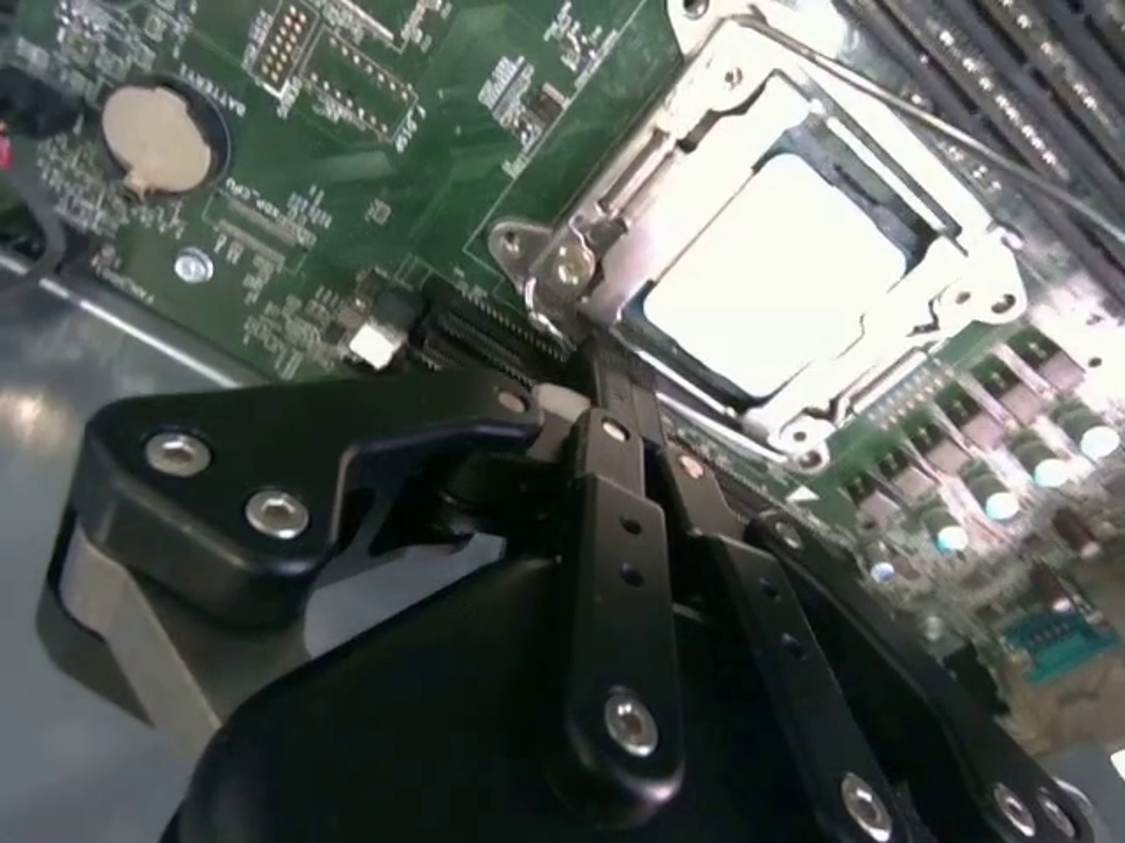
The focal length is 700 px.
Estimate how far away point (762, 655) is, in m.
0.08
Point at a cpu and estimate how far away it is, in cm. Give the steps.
Pixel: (800, 264)
Edges: (705, 364), (853, 202)
Size in pixels = sqrt((853 - 705)^2 + (364 - 202)^2) = 219 px
Actual size ≈ 4.4 cm
Depth = focal length * actual size / size in pixels = 700 * 4.4 / 219 = 14.1 cm
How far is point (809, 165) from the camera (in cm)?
13.3
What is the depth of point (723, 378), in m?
0.16
